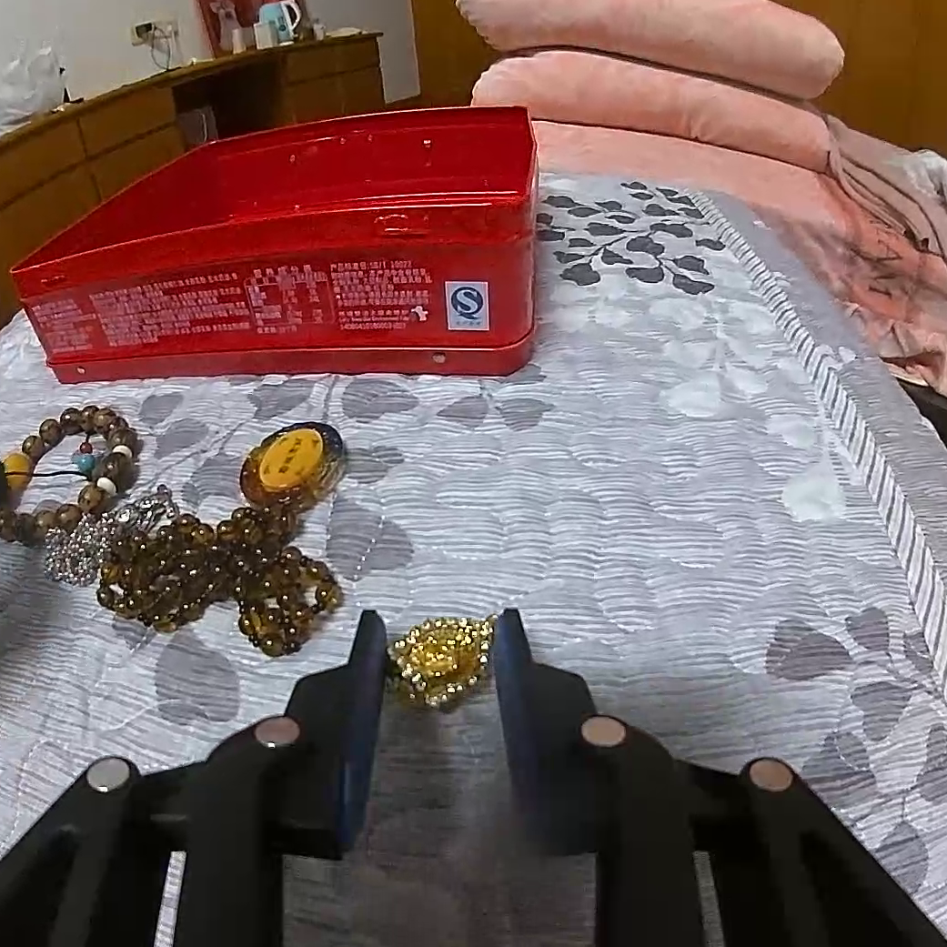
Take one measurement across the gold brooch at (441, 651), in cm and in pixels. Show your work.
Physical size ≈ 2.1 cm
Edges: (441, 618), (441, 709)
Apparent size = 709 - 618 = 91 px
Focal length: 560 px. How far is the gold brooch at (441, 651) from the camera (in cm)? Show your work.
Depth = focal length * physical size / apparent size = 560 * 2.1 / 91 = 12.9 cm
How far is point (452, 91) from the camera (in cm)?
316.2
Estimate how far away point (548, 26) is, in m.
0.66
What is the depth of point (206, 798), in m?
0.06
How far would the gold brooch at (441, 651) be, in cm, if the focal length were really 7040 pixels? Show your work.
Depth = focal length * physical size / apparent size = 7040 * 2.1 / 91 = 162.5 cm
